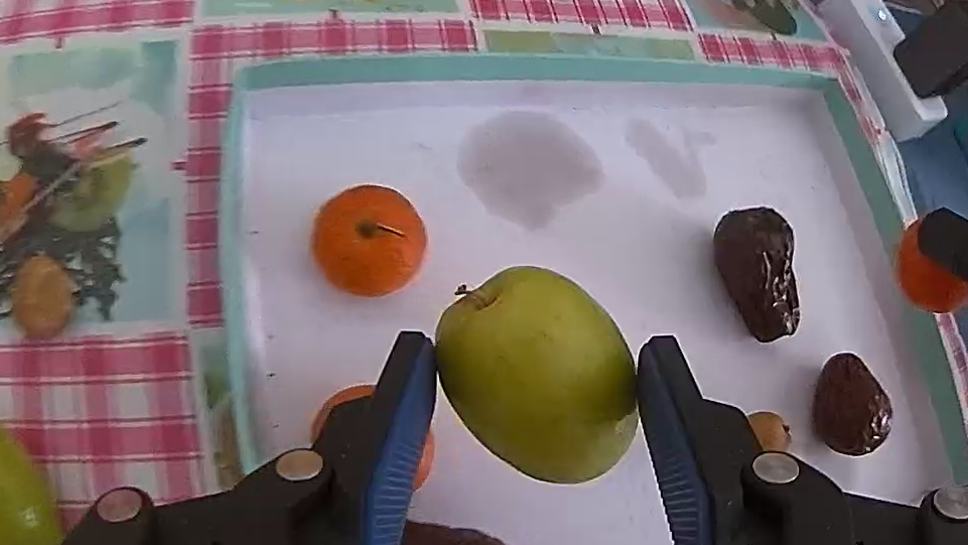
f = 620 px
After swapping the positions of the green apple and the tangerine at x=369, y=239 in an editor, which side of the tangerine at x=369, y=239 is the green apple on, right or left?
left

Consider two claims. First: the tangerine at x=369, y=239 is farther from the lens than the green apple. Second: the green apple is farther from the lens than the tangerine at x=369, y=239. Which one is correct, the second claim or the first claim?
the first claim

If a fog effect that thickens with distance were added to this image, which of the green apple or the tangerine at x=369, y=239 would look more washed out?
the tangerine

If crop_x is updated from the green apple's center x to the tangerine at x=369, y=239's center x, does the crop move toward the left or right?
left

